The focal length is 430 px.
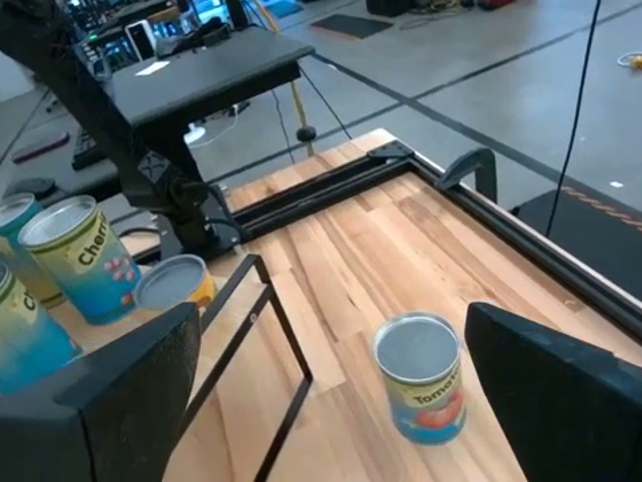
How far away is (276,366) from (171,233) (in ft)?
1.135

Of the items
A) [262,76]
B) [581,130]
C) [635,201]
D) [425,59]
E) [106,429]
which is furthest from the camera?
[425,59]

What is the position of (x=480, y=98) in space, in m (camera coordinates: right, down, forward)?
(1.008, -0.901, 2.800)

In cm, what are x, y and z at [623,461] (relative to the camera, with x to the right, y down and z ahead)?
(4.4, 3.2, 6.5)

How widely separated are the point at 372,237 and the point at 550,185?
65.44 inches

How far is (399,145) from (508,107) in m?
2.180

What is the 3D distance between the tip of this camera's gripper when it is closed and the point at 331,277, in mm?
471

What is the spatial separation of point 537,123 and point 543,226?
0.914 meters

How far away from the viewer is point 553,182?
1979mm

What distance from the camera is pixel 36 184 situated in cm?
90.7

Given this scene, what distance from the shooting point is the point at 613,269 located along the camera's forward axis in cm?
150.5

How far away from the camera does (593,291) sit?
1.488 feet

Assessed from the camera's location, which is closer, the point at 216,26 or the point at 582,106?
the point at 216,26

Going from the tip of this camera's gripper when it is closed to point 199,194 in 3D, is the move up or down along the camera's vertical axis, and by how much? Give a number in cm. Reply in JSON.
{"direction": "up", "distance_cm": 8.7}

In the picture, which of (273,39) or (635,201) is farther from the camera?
(635,201)

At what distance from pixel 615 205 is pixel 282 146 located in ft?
6.188

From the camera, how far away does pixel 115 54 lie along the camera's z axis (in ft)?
11.606

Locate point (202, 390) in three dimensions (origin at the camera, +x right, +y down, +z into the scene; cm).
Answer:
(-8.6, 10.8, 30.8)

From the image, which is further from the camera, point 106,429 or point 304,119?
point 304,119

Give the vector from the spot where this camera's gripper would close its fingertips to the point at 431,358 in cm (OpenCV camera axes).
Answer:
(8.1, 7.2, 23.3)

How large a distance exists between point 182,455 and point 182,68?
38.27 inches

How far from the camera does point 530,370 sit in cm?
8.5

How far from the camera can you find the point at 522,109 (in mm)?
2566

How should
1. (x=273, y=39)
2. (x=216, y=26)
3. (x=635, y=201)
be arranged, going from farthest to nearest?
(x=635, y=201)
(x=216, y=26)
(x=273, y=39)

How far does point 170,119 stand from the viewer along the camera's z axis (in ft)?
3.005

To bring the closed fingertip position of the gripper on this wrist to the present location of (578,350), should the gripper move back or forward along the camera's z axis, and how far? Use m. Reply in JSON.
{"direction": "back", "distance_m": 0.030}

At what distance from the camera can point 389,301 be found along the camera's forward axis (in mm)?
522
